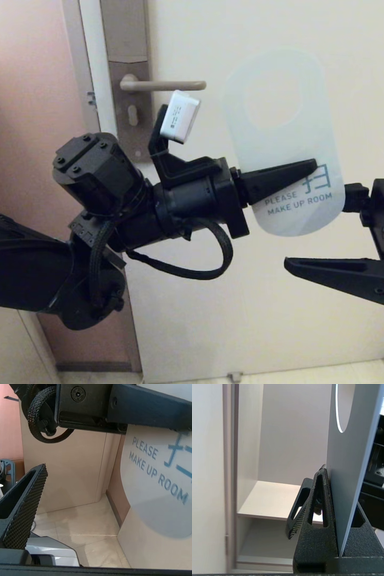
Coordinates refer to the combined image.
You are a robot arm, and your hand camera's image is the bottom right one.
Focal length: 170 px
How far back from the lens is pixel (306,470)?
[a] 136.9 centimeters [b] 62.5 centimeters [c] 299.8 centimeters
a
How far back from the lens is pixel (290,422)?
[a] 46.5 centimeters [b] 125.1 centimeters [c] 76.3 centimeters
b
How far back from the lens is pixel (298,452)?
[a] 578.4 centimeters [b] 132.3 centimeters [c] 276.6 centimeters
b
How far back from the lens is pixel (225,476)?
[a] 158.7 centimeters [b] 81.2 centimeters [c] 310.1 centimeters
b
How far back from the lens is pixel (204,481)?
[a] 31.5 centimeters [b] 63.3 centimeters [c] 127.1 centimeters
b
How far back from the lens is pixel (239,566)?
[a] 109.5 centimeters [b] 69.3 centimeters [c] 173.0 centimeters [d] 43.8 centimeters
a
